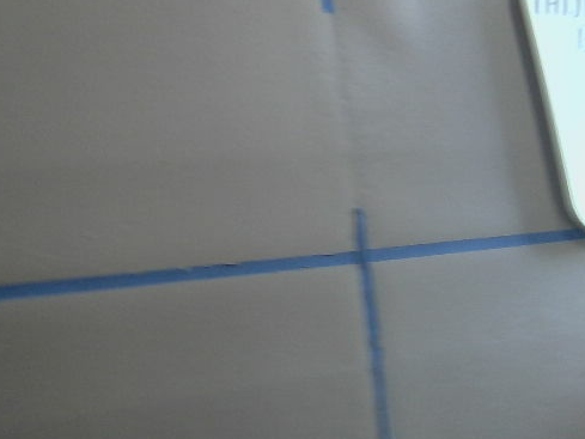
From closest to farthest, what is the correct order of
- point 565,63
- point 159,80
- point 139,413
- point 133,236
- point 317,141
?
1. point 139,413
2. point 133,236
3. point 159,80
4. point 317,141
5. point 565,63

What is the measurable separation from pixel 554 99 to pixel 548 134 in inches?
1.26

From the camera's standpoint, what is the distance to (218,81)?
41.8 centimetres

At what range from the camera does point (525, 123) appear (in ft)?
1.635

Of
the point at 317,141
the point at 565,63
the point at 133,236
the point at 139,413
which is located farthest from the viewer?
the point at 565,63

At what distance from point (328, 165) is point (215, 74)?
4.28 inches

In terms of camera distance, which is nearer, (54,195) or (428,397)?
(54,195)

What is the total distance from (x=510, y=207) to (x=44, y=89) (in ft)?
1.225

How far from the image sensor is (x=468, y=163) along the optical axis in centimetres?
47.0

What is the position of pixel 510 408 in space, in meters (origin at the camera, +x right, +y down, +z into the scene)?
(0.170, 0.147, 0.431)

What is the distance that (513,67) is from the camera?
1.672 ft

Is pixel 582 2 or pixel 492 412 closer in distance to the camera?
pixel 492 412

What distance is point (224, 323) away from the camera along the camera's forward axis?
380 millimetres

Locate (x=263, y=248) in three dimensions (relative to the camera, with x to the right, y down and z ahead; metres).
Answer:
(-0.021, 0.021, 0.400)

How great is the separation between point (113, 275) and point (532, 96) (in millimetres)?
396

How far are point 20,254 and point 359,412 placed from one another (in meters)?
0.252

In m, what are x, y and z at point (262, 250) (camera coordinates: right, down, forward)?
(-0.022, 0.022, 0.400)

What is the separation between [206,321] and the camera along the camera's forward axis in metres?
0.377

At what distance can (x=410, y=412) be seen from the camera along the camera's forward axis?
0.406m

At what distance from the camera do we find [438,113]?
1.551 ft

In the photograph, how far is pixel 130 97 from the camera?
1.296 feet

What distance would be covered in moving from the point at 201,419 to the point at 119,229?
0.449 ft

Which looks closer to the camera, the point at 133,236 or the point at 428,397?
the point at 133,236
